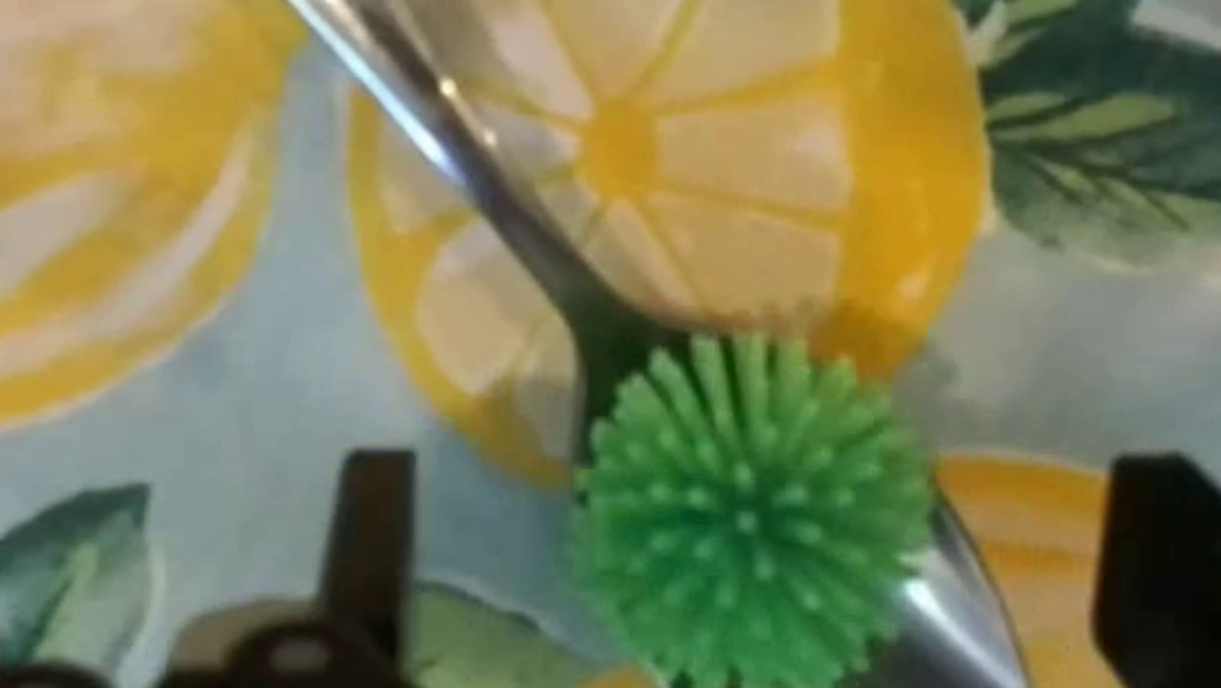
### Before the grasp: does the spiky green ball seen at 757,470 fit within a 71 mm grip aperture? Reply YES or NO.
YES

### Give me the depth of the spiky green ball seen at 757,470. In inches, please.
7 in.

